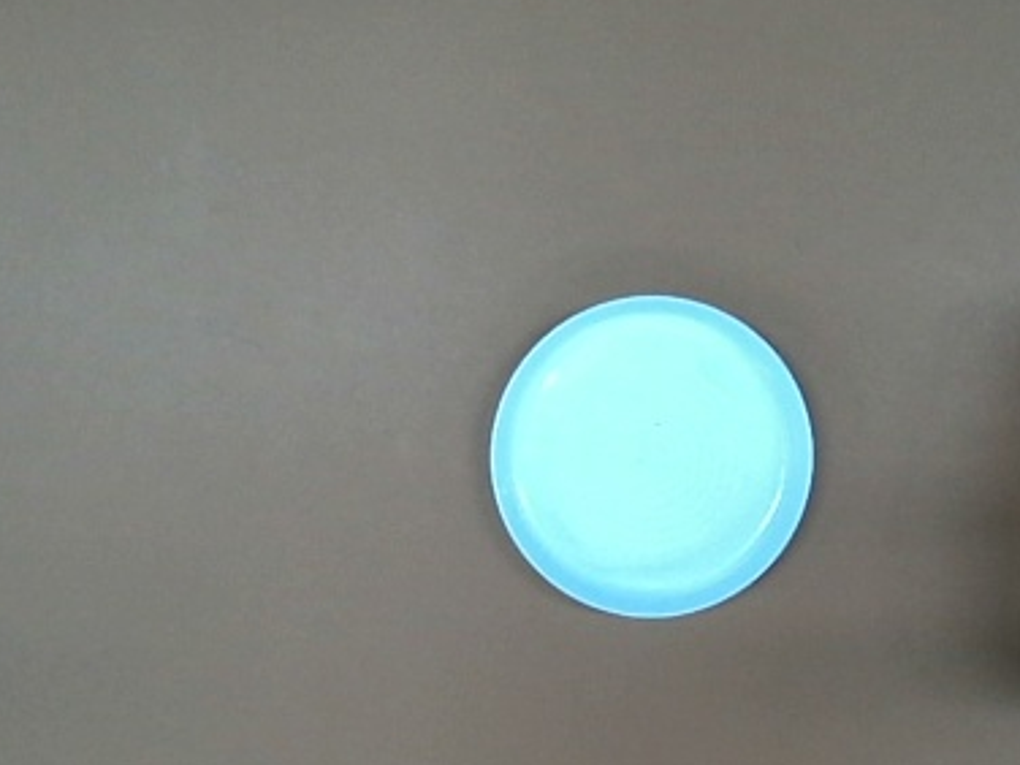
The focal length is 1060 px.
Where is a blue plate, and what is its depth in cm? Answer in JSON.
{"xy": [652, 432], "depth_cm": 61.6}
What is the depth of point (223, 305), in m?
0.614
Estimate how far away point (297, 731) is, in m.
0.649
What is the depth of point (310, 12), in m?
0.592
